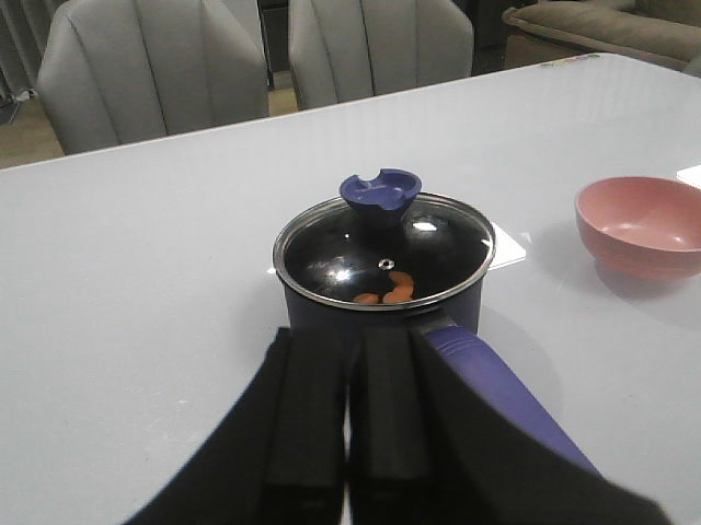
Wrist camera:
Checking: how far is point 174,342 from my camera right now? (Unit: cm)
47.2
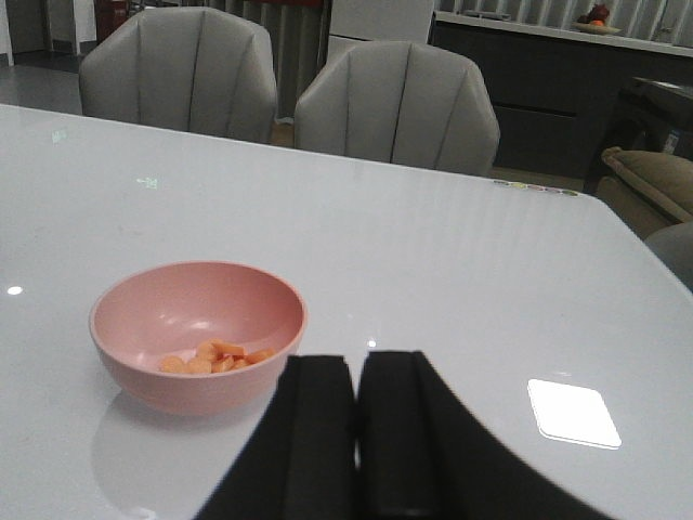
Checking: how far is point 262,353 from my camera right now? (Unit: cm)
37.6
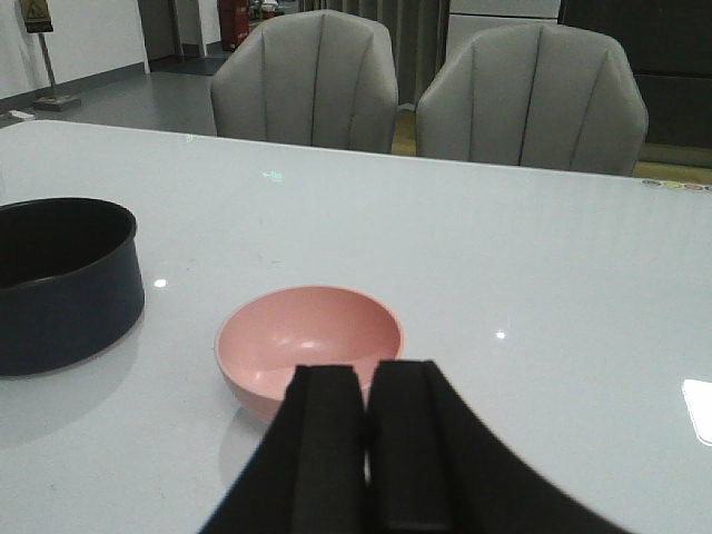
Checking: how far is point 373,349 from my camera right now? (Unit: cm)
43.2
